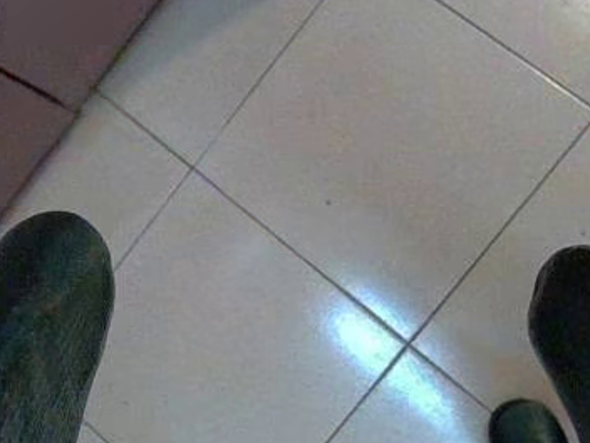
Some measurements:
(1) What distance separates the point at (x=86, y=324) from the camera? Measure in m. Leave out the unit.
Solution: 0.088
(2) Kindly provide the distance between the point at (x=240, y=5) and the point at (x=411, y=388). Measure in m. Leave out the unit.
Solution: 0.440
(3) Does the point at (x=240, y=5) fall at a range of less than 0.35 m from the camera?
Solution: Nope
